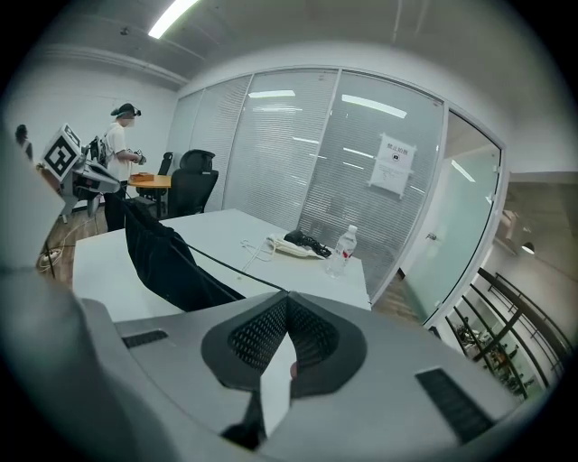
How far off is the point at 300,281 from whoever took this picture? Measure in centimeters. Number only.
46.8
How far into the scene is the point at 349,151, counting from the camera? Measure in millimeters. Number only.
1071
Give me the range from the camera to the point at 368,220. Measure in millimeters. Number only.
1153
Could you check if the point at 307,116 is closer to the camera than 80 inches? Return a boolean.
True
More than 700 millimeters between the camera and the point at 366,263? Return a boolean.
True
